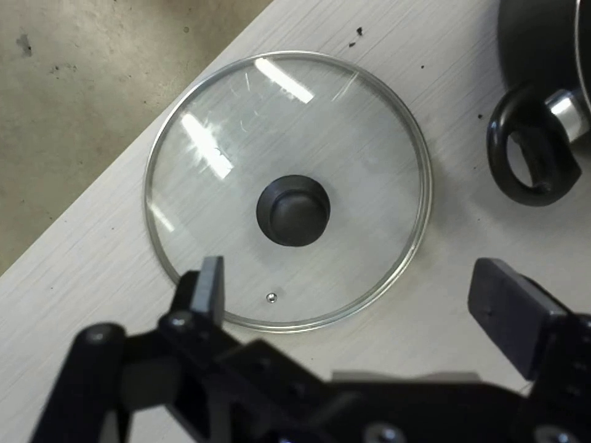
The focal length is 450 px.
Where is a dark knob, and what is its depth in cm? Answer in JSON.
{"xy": [292, 211], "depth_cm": 33.7}
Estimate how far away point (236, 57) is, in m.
0.36
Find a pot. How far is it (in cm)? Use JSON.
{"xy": [576, 43], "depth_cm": 26.9}
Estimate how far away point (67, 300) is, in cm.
41.2
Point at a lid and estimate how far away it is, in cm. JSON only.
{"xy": [289, 176], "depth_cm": 35.7}
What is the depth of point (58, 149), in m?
1.29
